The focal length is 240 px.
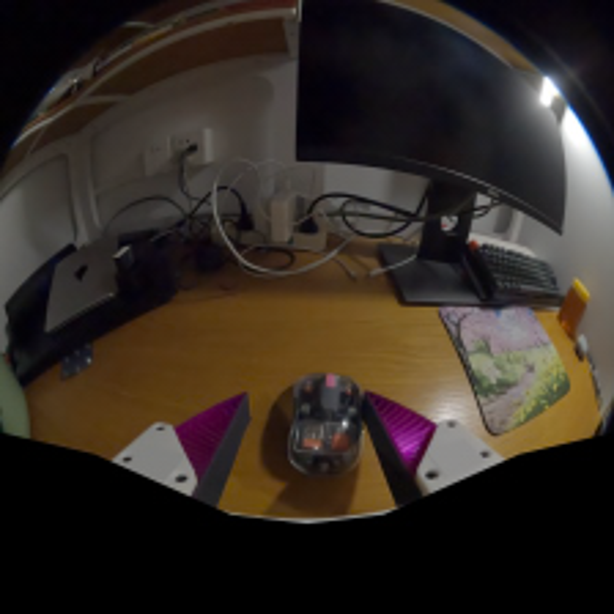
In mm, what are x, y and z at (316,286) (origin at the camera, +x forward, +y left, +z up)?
(358, -14, 29)

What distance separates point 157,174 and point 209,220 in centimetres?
19.3

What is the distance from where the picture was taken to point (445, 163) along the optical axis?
0.721 feet

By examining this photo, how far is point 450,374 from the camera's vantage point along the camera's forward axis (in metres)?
0.231

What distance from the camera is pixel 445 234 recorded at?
38.1 cm

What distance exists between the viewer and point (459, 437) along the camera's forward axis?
0.265 ft

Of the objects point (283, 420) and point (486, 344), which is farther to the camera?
point (486, 344)

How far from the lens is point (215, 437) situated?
0.097m

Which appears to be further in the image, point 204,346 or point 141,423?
point 204,346

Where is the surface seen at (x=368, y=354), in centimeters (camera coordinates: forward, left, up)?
(25.7, -6.8, -5.4)

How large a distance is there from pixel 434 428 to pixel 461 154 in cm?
30.9

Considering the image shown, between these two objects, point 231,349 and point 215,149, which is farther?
point 215,149

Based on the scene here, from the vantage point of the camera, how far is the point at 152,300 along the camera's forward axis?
0.963ft

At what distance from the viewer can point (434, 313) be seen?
0.315m

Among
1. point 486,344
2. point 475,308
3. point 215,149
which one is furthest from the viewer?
point 215,149

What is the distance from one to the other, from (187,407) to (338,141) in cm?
31.8

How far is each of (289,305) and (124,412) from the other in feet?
0.814

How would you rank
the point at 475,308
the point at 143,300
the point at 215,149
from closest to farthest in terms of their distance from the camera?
the point at 143,300 → the point at 475,308 → the point at 215,149

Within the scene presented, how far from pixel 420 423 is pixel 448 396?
0.464 ft

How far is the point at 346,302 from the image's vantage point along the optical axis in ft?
1.080

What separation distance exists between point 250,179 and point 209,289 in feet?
0.885

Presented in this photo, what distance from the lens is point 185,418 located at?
185 mm

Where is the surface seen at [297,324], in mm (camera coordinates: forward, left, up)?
(292, 12, -23)
